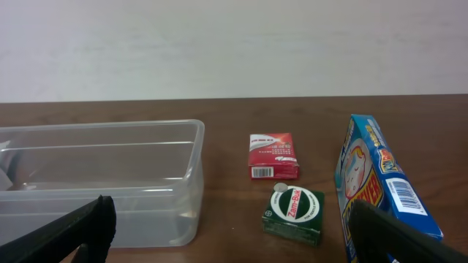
In the gripper's camera frame, the direction toward the green Zam-Buk box at <291, 218> is down.
The sideways correction needed to align the end effector with the green Zam-Buk box at <291, 218> is 2.5 inches to the right.
The arm's lateral step to align the jaws with the red box at <273, 164> is 2.2 inches to the right.
The sideways correction needed to align the end effector with the blue carton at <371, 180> is 5.1 inches to the right.
The side offset from the fingertips to the container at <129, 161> works out to 6.1 inches to the left.
The container lies ahead of the gripper tips, along the gripper axis, by 9.0 inches.
The remaining forward travel before the fingers are even with the green Zam-Buk box at <291, 218> is 4.9 inches.
